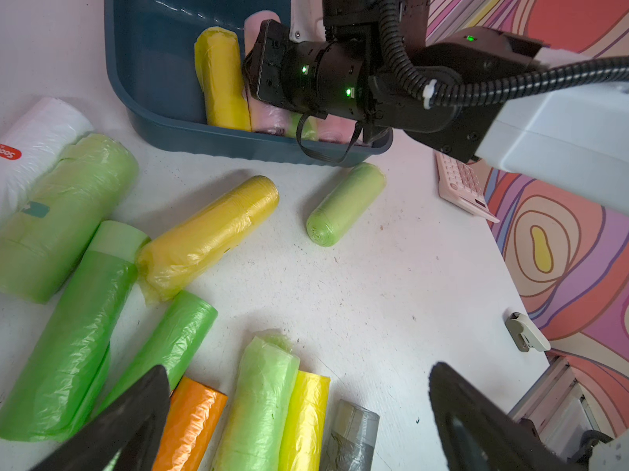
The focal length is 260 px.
**Question:** If this photo were rotated 360 degrees, which side would the dark teal storage box at (154,30) be on, left or right? Format: JSON
**Answer:** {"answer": "left"}

**Question:** When a scanner sweeps this picture from top to bottom, does it reach the pink roll at (269,118) earlier than the yellow roll at (298,452)? Format: JSON
**Answer:** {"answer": "yes"}

**Question:** Panning which way, right or left, would be sensible if you want the dark teal storage box at (154,30) centred in the shot? Format: JSON
**Answer:** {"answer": "left"}

